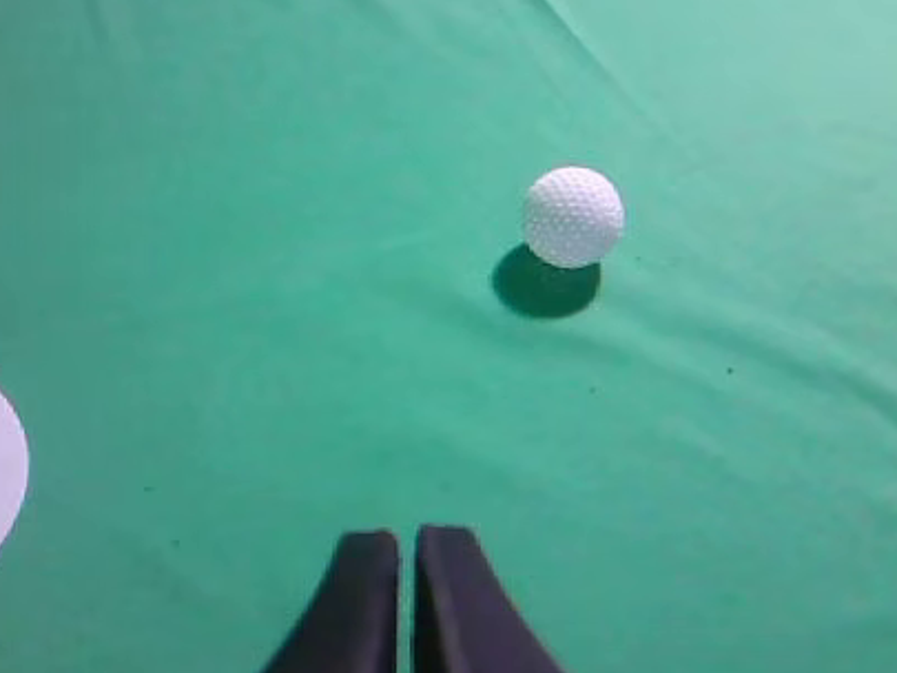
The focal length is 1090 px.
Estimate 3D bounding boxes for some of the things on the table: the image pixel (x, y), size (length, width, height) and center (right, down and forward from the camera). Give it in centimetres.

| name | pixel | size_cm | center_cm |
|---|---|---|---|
| white golf ball | [572, 215] | [3.6, 2.3, 4.1] | [4.8, -4.1, 42.8] |

